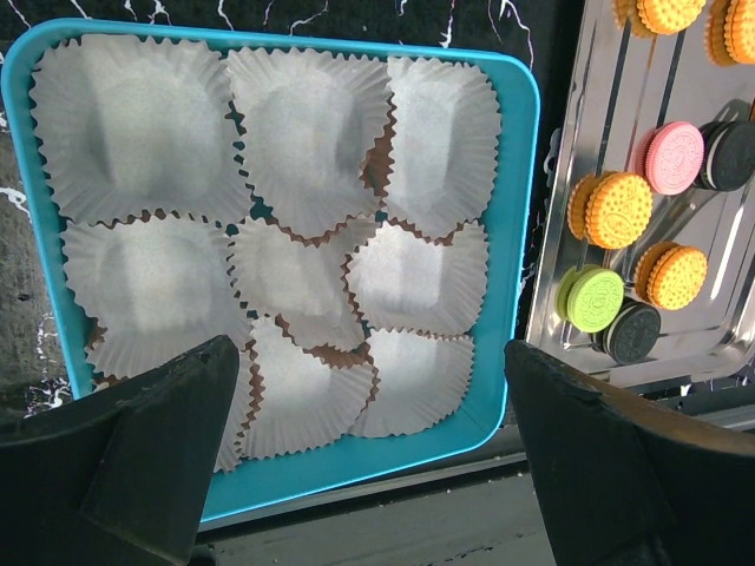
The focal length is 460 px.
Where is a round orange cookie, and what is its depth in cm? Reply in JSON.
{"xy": [619, 206], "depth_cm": 28.1}
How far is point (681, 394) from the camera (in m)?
0.394
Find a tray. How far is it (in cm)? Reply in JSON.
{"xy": [261, 482], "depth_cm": 20.9}
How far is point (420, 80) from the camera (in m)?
0.203
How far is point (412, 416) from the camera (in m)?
0.245
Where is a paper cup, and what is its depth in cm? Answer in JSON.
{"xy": [135, 132], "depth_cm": 18.0}
